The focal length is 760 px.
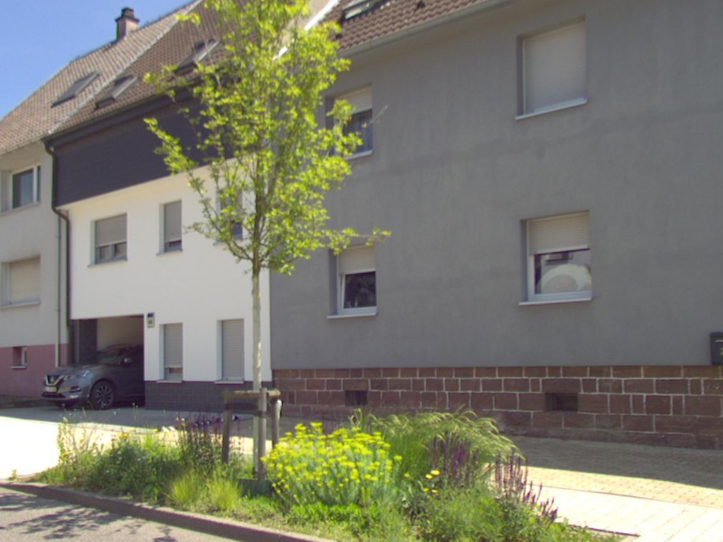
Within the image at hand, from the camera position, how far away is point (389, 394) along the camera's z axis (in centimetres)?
1340

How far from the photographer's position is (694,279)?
10726mm

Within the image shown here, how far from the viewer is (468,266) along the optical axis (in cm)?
1260

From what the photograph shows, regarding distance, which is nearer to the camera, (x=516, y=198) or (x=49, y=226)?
(x=516, y=198)

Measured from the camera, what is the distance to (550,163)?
473 inches

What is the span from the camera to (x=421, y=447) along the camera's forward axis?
21.6ft

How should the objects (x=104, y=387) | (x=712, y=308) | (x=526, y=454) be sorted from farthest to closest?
1. (x=104, y=387)
2. (x=712, y=308)
3. (x=526, y=454)

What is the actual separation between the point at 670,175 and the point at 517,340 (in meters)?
3.06

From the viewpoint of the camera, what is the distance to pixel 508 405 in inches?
478

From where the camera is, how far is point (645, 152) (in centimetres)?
1116

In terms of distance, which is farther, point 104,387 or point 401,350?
point 104,387

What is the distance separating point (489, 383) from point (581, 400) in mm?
1397

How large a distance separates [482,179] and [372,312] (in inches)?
120

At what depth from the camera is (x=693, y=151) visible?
10.9 metres

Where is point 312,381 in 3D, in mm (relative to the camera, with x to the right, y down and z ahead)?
(-958, 2064, 14450)

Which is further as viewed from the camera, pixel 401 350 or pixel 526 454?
pixel 401 350

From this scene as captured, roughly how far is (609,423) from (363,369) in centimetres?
434

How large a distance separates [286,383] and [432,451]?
840 cm

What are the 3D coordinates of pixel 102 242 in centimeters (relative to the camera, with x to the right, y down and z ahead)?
(-660, -70, 1883)

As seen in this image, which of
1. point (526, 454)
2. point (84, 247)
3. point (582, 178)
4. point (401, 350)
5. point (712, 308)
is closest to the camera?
point (526, 454)

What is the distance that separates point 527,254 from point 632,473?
4.35 meters

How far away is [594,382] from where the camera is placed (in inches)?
450

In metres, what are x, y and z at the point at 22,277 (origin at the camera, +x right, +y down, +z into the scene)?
(-9.83, 0.16, 21.11)
